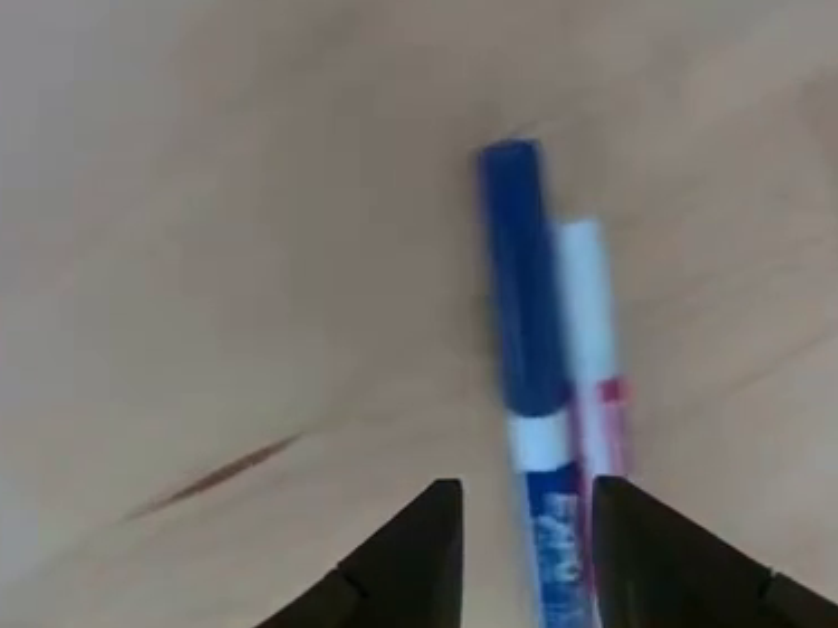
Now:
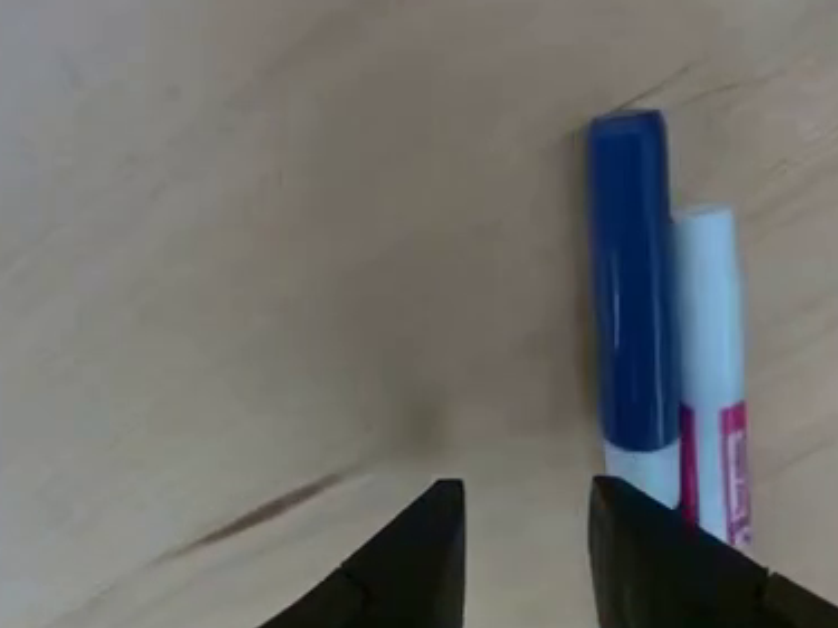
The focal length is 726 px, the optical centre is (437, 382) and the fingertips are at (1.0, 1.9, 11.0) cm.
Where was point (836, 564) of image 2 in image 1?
[721, 506]
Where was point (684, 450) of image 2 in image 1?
[572, 417]
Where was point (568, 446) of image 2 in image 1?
[471, 414]
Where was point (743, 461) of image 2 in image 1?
[623, 426]
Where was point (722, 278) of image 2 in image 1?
[595, 278]
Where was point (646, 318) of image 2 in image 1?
[535, 310]
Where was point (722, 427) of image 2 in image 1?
[603, 398]
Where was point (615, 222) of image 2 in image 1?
[503, 227]
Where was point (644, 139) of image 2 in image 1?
[528, 166]
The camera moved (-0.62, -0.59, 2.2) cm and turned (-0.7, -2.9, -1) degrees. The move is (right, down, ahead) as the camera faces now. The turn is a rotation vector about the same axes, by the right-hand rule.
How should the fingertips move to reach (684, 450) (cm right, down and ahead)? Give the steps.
In image 1: (572, 417)
Lens distortion: small
Corrected for the turn = (572, 417) rotated by (0.7, 2.9, 1) degrees = (610, 411)
Parallax in x = 610 - 684 = -74 px
Pixels from centre = 610 - 437 = 173 px
Depth = (focal length * move right - pixels from centre * move ahead) / parallax = (726 * (-0.62) - 173 * 2.2) / (-74) = (-450.12 - 380.6) / (-74) = -830.72 / (-74) = 11.2 cm
Right of the camera = (x - centre x) * depth / focal length = (684 - 437) * 11.2 / 726 = 3.8 cm
Down from the camera = (y - centre y) * depth / focal length = (450 - 382) * 11.2 / 726 = 1.0 cm
Offset = (right, down, depth) - fingertips = (3.8, 1.0, 11.2) - (1.0, 1.9, 11.0) = (2.8, -0.9, 0.2) cm
Between the fingers? maybe
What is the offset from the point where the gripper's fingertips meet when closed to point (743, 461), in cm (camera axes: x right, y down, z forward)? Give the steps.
In image 1: (623, 426)
Lens distortion: small
Corrected for the turn = (623, 426) rotated by (0.7, 2.9, 1) degrees = (662, 421)
Parallax in x = 662 - 743 = -81 px
Pixels from centre = 662 - 437 = 225 px
Depth = (focal length * move right - pixels from centre * move ahead) / parallax = (726 * (-0.62) - 225 * 2.2) / (-81) = (-450.12 - 495) / (-81) = -945.12 / (-81) = 11.7 cm
Right of the camera = (x - centre x) * depth / focal length = (743 - 437) * 11.7 / 726 = 4.9 cm
Down from the camera = (y - centre y) * depth / focal length = (461 - 382) * 11.7 / 726 = 1.3 cm
Offset = (right, down, depth) - fingertips = (4.9, 1.3, 11.7) - (1.0, 1.9, 11.0) = (3.9, -0.6, 0.7) cm
Between the fingers? maybe
